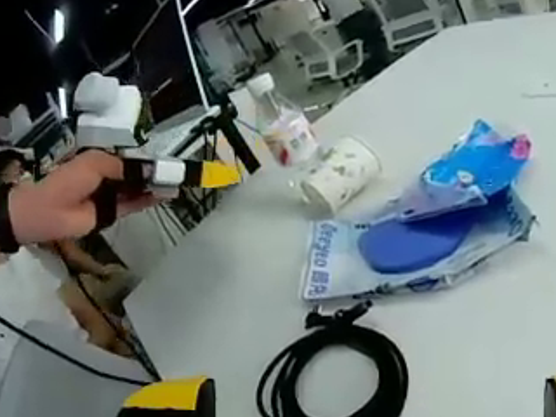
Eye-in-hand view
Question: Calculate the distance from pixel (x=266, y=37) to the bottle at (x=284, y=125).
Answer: 206.6 inches

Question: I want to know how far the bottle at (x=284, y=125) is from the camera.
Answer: 17.0 inches

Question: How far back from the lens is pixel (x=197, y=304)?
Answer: 17.3 inches

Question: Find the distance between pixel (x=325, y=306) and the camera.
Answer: 12.3 inches

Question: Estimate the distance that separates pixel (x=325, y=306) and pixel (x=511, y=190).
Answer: 7.4 inches

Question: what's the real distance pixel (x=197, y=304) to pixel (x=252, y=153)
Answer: 18.9 inches

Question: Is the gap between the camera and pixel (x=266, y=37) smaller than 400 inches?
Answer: Yes

